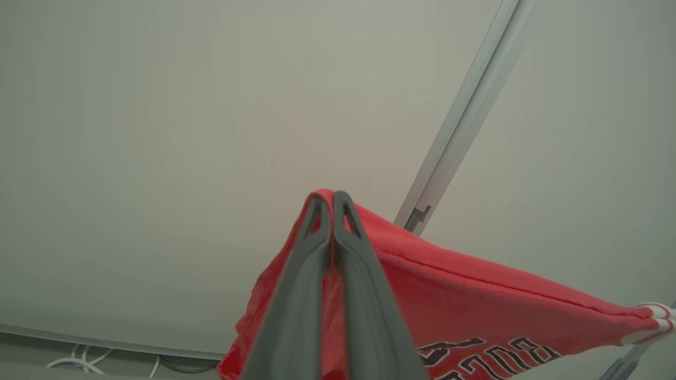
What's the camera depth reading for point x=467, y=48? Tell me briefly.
I'd estimate 38.8 centimetres.
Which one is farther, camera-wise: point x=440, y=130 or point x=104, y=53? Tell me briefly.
I'd go with point x=440, y=130.
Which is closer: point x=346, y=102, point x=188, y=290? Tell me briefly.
Point x=346, y=102, by the look of it.
